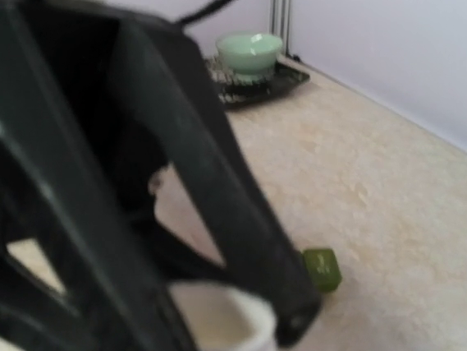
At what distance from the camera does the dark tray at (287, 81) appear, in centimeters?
71.4 cm
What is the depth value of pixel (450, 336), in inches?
12.5 in
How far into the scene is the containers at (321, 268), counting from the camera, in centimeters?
35.3 cm
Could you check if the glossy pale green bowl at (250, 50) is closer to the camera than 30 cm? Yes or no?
no
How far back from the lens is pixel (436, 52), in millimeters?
590 mm
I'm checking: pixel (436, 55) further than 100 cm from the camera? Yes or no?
no
